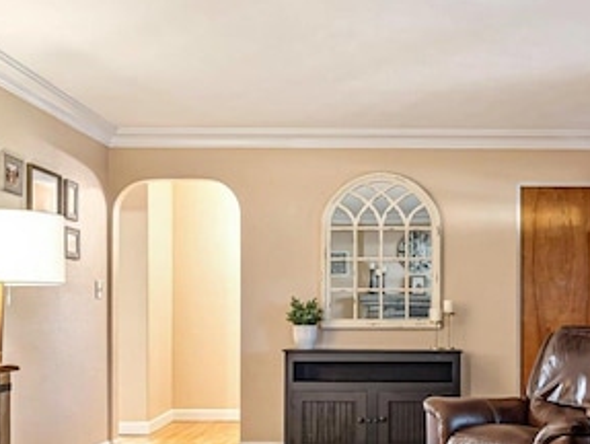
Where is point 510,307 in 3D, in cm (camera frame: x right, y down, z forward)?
(154, 60, 560)

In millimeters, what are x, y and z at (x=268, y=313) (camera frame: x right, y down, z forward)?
(-186, 660, 5822)

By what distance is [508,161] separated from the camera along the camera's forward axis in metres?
5.72

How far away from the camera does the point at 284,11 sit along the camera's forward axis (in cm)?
353

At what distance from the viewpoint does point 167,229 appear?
25.5 ft

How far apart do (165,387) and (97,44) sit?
13.5ft

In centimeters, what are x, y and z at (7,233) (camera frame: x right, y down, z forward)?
(-117, 6, 352)

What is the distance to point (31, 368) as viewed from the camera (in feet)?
15.3

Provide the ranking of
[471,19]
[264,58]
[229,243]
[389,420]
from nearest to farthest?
1. [471,19]
2. [264,58]
3. [389,420]
4. [229,243]

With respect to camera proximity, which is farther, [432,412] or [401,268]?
[401,268]

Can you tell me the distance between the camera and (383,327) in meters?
5.70

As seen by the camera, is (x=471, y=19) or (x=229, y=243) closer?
(x=471, y=19)

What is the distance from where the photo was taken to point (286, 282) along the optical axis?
583cm

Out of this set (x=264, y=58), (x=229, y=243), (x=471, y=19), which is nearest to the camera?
(x=471, y=19)

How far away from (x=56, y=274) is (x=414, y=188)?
2.84 metres

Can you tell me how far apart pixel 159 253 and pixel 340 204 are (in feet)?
7.48

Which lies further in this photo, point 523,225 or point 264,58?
point 523,225

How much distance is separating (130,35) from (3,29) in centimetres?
54

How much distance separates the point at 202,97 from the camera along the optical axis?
5.04m

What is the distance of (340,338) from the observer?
5.72 metres

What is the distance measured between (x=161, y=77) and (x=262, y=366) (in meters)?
2.20

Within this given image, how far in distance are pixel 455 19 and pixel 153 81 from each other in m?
1.89

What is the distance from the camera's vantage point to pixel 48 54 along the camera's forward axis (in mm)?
4257
